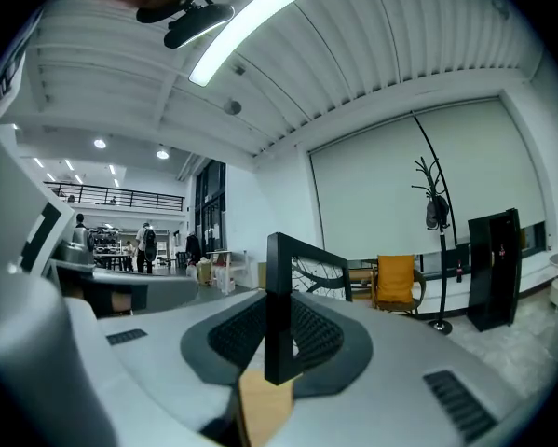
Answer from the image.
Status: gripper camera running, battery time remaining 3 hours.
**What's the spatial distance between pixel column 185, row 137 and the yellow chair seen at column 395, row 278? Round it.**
330 cm.

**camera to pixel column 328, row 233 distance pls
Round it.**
204 cm.

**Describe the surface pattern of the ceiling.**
Parallel ridges

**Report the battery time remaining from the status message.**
3 hours

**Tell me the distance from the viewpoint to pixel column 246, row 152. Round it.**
267 cm.

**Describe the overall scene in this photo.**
This is a wide-angle view of a large indoor workspace with white walls and a ribbed white ceiling. Pale robot or gripper parts fill the foreground, with furniture and a coat stand along the right side. Several people are standing in the background on the left, below a railed upper level.

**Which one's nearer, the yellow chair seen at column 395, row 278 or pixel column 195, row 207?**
The yellow chair seen at column 395, row 278.

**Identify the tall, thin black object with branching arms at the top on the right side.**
It is a coat stand with something dark hanging from it.

